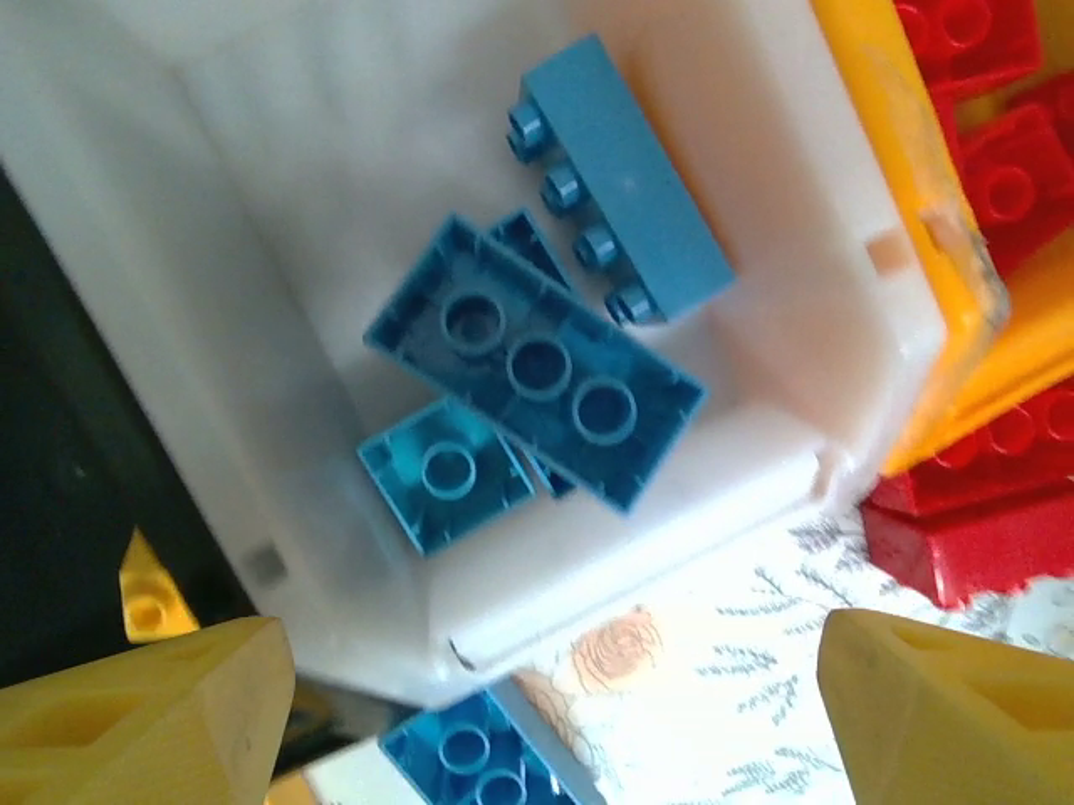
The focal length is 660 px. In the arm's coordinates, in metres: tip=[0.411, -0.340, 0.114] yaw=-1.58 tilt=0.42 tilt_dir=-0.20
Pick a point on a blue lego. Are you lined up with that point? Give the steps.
Blue lego: at (576, 118)
Spot straight below the gripper: (533, 546)
Gap right in the image ≈ 0.010 m
Gap up in the image ≈ 0.094 m
Image right, in the arm's axes = (cos(yaw), sin(yaw)) = (cos(-1.58), sin(-1.58)) = (-0.009, -1.000)
Image up, in the arm's axes = (-sin(yaw), cos(yaw)) = (1.000, -0.009)
Move = gap right * image right + gap up * image up = 0.010 * (-0.009, -1.000) + 0.094 * (1.000, -0.009) = (0.094, -0.011) m
Goal = tip + move = (0.411, -0.340) + (0.094, -0.011) = (0.505, -0.351) m
Distance to move = sqrt(0.094^2 + (-0.011)^2) = 0.095 m
Lined up (within 0.02 m)? 0.095 >= 0.02, so no
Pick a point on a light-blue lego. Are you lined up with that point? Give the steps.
Light-blue lego: at (445, 470)
Spot straight below the gripper: (533, 546)
Gap right in the image ≈ -0.020 m
Gap up in the image ≈ 0.016 m
Image right, in the arm's axes = (cos(yaw), sin(yaw)) = (cos(-1.58), sin(-1.58)) = (-0.009, -1.000)
Image up, in the arm's axes = (-sin(yaw), cos(yaw)) = (1.000, -0.009)
Move = gap right * image right + gap up * image up = -0.020 * (-0.009, -1.000) + 0.016 * (1.000, -0.009) = (0.016, 0.020) m
Goal = tip + move = (0.411, -0.340) + (0.016, 0.020) = (0.427, -0.320) m
Distance to move = sqrt(0.016^2 + 0.020^2) = 0.026 m
Lined up (within 0.02 m)? 0.026 >= 0.02, so no
